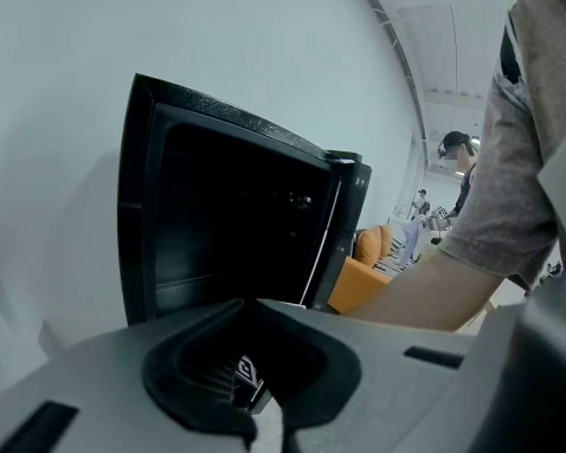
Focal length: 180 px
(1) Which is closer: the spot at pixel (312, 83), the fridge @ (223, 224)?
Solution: The fridge @ (223, 224)
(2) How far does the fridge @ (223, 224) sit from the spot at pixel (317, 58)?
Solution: About 36.2 inches
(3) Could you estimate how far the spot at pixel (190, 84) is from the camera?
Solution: About 15.1 inches
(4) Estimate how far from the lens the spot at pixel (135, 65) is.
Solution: About 10.2 inches
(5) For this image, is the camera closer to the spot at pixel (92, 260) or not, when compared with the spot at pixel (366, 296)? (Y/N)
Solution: Y
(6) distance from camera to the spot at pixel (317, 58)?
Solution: About 27.2 inches
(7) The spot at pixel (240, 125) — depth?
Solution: About 6.6 inches
